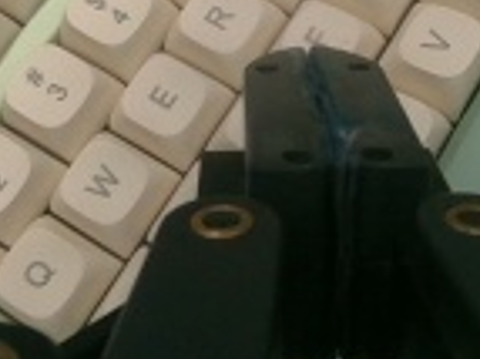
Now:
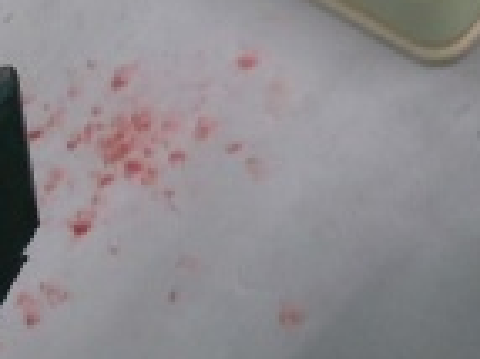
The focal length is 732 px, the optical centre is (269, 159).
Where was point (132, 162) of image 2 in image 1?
out of view
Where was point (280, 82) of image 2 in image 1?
out of view
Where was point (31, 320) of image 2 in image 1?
out of view
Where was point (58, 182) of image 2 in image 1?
out of view
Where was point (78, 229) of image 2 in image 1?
out of view
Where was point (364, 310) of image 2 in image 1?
out of view
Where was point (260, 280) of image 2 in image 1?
out of view
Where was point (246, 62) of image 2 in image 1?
out of view
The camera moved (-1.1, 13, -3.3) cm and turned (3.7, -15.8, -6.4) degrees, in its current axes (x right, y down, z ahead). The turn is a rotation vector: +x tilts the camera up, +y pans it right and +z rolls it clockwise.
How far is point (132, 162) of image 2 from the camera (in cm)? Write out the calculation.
Same point in image 1: out of view, so can't triangulate
Depth ≈ 15.8 cm
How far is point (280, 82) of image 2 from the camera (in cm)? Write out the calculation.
Same point in image 1: out of view, so can't triangulate
Depth ≈ 15.4 cm
